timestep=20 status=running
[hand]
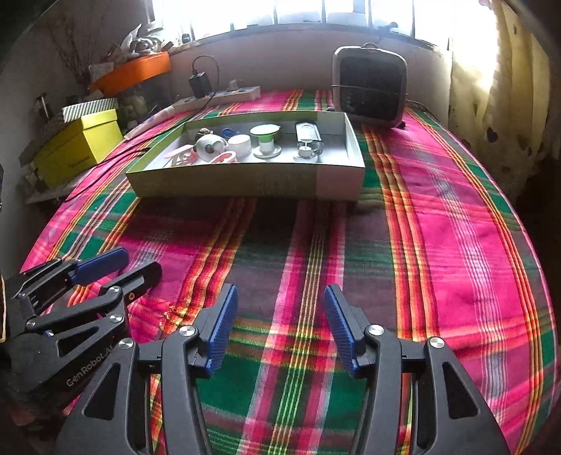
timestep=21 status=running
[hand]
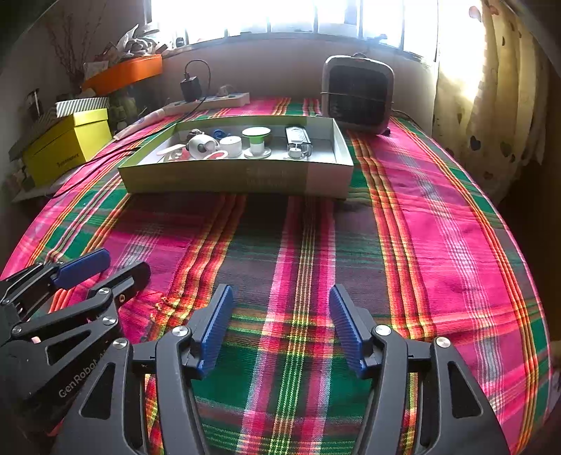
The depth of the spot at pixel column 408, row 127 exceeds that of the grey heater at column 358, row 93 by 12.9cm.
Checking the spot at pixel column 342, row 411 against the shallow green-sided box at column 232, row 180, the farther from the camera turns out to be the shallow green-sided box at column 232, row 180.
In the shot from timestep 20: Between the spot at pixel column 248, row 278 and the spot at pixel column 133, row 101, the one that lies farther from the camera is the spot at pixel column 133, row 101.
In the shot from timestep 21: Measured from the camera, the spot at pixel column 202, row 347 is 6.8cm away.
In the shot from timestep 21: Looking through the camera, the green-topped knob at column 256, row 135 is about 22.2cm away.
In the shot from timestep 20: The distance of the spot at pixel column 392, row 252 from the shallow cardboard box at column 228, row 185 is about 14.3cm.
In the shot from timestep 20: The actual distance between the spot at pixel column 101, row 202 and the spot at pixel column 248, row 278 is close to 26.2cm.
